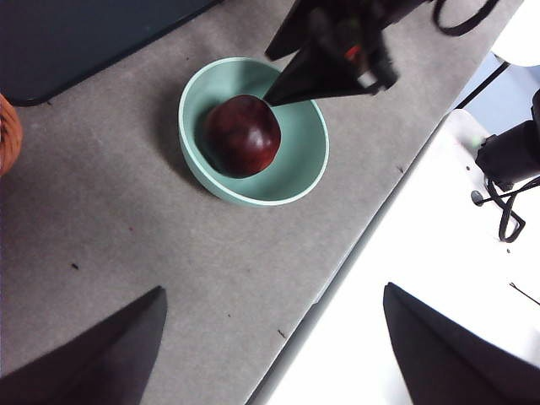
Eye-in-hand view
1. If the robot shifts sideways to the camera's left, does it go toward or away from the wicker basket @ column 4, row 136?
toward
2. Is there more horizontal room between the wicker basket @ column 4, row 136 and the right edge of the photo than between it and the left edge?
yes
